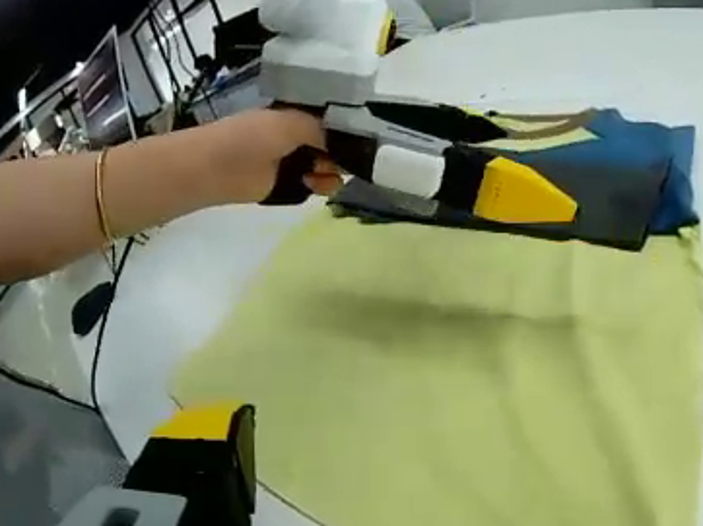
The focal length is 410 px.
The camera sees the spot at pixel 595,330 at a depth of 19.2 cm.
Between the spot at pixel 558,309 and the spot at pixel 249,216, the distance is 40.9 cm.
The distance from the spot at pixel 465,220 to the spot at pixel 595,330 is 15.0 cm.
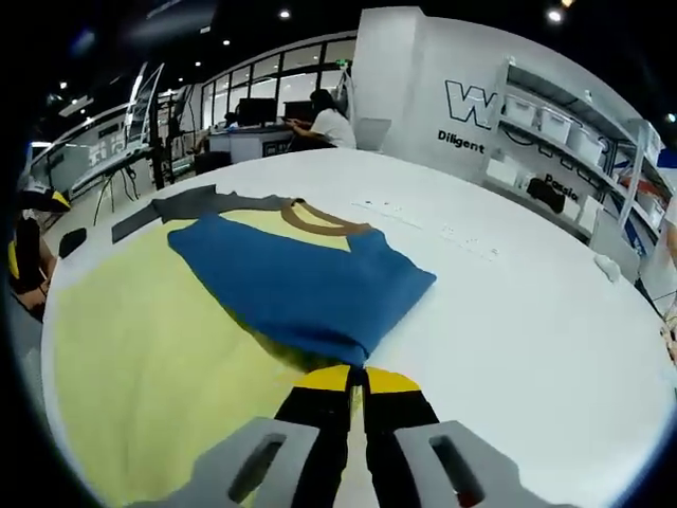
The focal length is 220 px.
The camera sees the spot at pixel 501,114 at a depth of 114.0 cm.
Between the spot at pixel 267,218 and the spot at pixel 512,348, the distance is 32.8 cm.
The distance from the spot at pixel 467,177 to the spot at pixel 501,114 is 92.0 cm.
